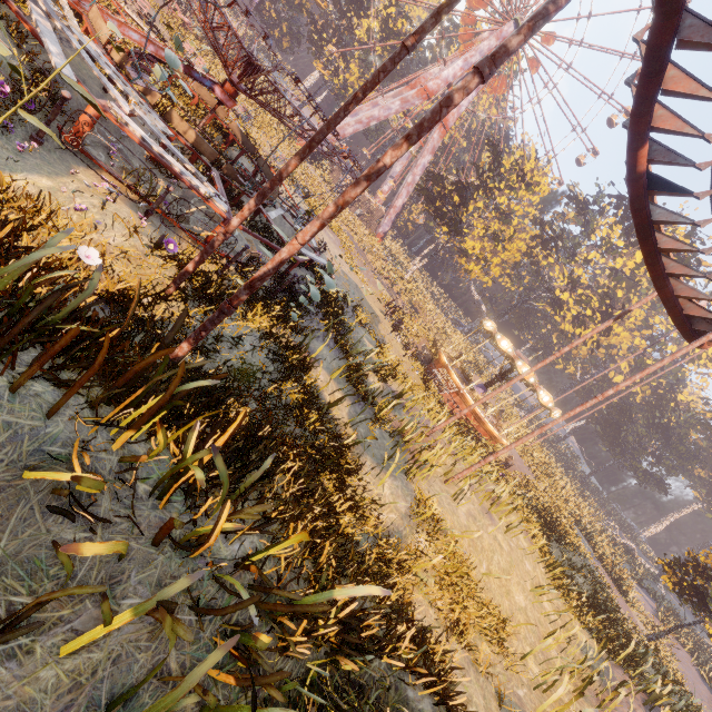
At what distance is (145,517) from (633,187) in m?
10.8

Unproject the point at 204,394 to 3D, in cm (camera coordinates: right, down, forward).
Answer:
(-215, 54, 504)

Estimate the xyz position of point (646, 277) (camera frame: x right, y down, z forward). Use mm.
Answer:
(38459, -10368, 47062)

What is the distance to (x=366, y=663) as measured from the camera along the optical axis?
391 centimetres

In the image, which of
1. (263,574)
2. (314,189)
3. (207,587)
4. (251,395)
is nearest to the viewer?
(207,587)

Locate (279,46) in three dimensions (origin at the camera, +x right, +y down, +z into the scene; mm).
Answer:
(-11499, -46752, 53719)

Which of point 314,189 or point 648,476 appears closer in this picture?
point 314,189

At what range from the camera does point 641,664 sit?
13.2 m

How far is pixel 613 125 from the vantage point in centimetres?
4925

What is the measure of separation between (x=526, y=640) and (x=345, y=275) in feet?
58.0

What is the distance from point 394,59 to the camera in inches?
200

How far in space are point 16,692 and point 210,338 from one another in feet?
18.6

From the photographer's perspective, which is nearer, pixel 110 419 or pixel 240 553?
pixel 110 419

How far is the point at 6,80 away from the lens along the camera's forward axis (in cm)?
638

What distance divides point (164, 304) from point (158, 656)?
5.07 m

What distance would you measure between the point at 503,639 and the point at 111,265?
11.5 meters

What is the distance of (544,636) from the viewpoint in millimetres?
11125

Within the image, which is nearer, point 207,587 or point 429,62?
point 207,587

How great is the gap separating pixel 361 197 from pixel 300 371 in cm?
4489

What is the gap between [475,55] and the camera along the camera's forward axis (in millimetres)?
40062

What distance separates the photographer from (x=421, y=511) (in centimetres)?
906

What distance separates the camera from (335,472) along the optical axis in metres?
7.73

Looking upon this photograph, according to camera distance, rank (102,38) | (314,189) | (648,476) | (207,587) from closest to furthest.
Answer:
(207,587) → (102,38) → (314,189) → (648,476)
